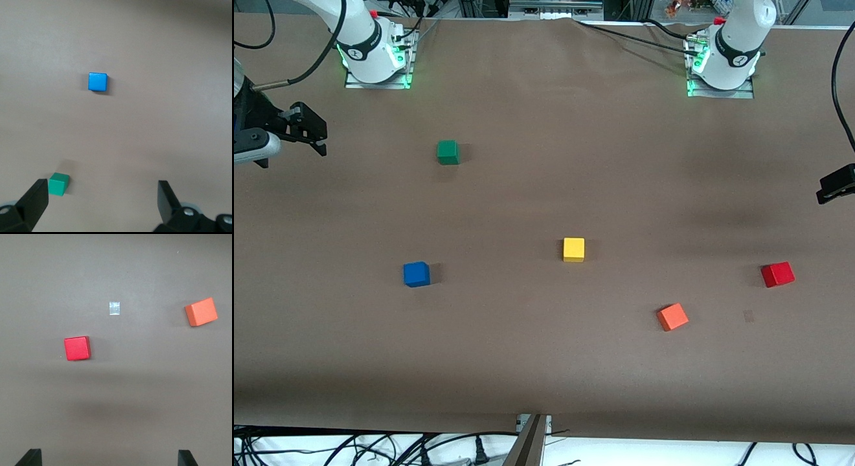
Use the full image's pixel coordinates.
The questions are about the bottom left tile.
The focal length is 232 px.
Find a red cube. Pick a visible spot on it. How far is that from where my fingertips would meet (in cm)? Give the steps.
Where the fingertips would meet: pixel (110, 455), depth ≈ 16.4 cm
Red cube: pixel (77, 348), depth ≈ 51.8 cm
Ahead = object depth − fingertip depth = 51.8 − 16.4 = 35.4 cm
Right of the fingertips ≈ -9.6 cm
Down from the fingertips ≈ -10.5 cm
Distance = √(ahead² + right² + down²) = √(35.4² + (-9.6)² + (-10.5)²) = 38.2 cm
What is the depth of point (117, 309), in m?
0.542
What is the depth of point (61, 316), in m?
0.541
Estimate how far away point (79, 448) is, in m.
0.601
